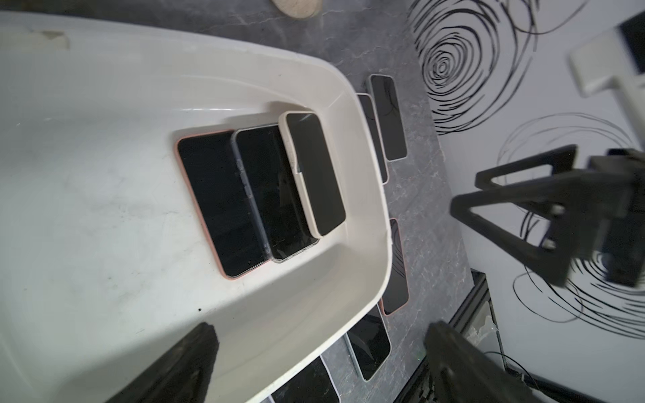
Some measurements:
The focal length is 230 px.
Along the line the hand is pointing, how far ahead of the fingertips does the cream-cased phone at (x=314, y=170) lie? Roughly is fine.
Roughly 8in.
Looking at this photo, what's the depth of the pink-cased phone at (x=216, y=206)? Roughly is fine.
Roughly 9in.
What distance is the grey-cased phone at (x=269, y=195) from the robot's fingertips? Roughly is fine.
Roughly 7in.
Is the pink-cased phone at (x=216, y=206) positioned to the left or right of the gripper in this frame?
Left.
